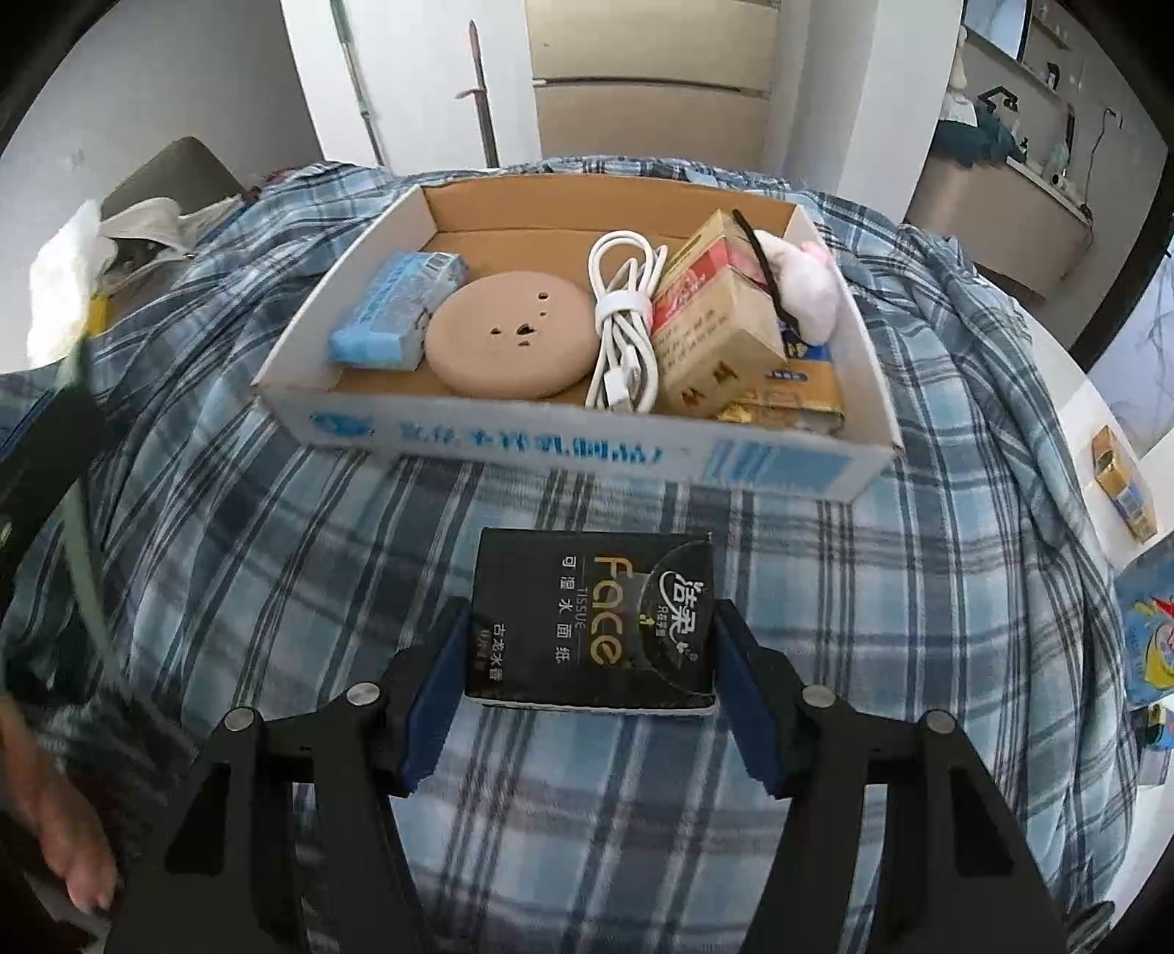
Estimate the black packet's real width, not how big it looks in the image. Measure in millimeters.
Approximately 60 mm.

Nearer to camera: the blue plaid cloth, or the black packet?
The black packet is closer.

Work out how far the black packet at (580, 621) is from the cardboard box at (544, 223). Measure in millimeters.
243 mm or so.

